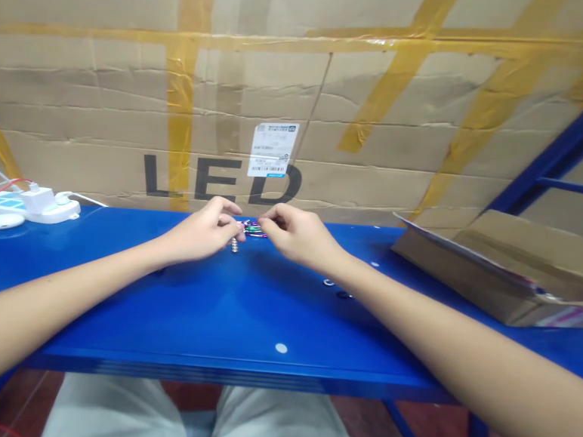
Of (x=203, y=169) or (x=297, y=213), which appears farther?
(x=203, y=169)

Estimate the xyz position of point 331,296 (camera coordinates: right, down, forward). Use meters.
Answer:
(0.049, 0.139, 0.360)

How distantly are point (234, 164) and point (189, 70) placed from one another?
8.38 inches

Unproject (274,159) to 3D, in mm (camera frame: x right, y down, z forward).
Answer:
(-35, -153, 492)

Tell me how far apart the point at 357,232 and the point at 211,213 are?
0.395 meters

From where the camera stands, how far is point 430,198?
2.108ft

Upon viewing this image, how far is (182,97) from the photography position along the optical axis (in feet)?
1.223

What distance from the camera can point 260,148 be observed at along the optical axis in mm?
471

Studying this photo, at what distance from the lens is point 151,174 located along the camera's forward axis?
0.441 meters

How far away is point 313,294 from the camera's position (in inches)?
13.82

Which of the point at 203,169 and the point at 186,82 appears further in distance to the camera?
the point at 203,169

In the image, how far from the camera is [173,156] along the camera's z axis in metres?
0.434

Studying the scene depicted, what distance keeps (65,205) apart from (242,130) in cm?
40.1

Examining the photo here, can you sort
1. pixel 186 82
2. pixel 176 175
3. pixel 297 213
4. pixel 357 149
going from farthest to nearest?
1. pixel 357 149
2. pixel 176 175
3. pixel 186 82
4. pixel 297 213

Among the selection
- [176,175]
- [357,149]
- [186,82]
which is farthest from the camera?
[357,149]

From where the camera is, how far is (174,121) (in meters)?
0.393

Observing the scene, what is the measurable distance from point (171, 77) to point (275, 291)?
46.5cm

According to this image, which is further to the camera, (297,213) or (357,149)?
(357,149)

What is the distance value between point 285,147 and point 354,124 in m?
0.117

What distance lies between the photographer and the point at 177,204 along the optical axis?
49.7 cm

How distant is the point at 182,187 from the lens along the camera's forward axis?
48.0cm

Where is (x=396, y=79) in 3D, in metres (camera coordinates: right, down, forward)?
(0.145, -0.278, 0.450)

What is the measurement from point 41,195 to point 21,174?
14.2cm
